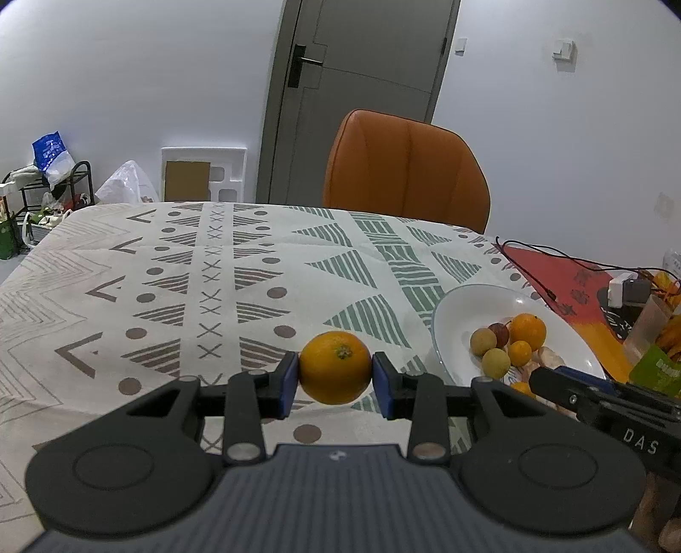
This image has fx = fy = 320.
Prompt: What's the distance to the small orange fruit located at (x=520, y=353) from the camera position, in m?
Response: Estimated at 0.258 m.

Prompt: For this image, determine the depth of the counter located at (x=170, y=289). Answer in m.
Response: The camera is 0.268 m from the counter located at (x=170, y=289).

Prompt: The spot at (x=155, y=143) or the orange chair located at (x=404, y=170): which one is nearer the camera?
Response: The orange chair located at (x=404, y=170), by the look of it.

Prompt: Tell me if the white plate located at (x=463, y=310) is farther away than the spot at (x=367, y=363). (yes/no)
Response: yes

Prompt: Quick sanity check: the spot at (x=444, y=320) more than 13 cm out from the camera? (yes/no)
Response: yes

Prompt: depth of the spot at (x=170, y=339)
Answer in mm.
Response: Looks like 219 mm.

